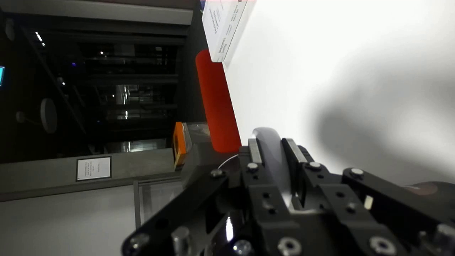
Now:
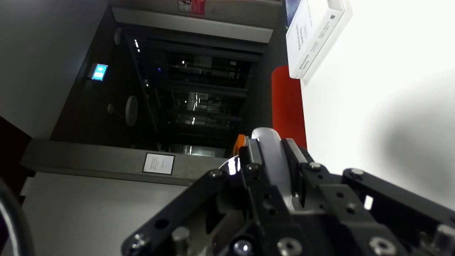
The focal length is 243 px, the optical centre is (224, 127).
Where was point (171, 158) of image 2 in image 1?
[107, 159]
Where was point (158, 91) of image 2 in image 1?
[77, 89]
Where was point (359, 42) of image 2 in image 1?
[265, 24]
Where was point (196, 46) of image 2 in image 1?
[113, 34]
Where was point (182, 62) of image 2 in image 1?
[101, 52]
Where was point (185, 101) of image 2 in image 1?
[113, 95]
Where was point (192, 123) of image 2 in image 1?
[125, 117]
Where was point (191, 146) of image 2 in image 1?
[129, 142]
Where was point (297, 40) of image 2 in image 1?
[212, 23]
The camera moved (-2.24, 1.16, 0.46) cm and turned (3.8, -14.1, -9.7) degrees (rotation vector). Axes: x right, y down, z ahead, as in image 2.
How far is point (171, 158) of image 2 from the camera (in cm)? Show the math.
In image 1: (107, 159)
Lens distortion: small
Without the rotation = (107, 159) rotated by (-3.8, 14.1, 9.7) degrees = (169, 158)
Parallax in x = 169 - 171 = -2 px, too small to triangulate
Estimated depth ≈ 263.1 cm
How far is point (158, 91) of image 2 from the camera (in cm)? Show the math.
In image 1: (77, 89)
Lens distortion: small
Without the rotation = (77, 89) rotated by (-3.8, 14.1, 9.7) degrees = (156, 92)
Parallax in x = 156 - 158 = -2 px, too small to triangulate
Estimated depth ≈ 584.8 cm
